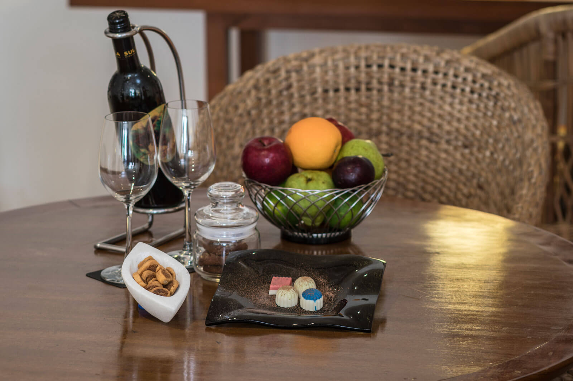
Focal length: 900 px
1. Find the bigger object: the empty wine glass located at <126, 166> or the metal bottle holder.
The metal bottle holder.
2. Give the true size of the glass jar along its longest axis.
125 millimetres.
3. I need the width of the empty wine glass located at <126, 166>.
69 millimetres.
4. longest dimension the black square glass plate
194 millimetres.
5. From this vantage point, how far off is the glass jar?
1127 millimetres.
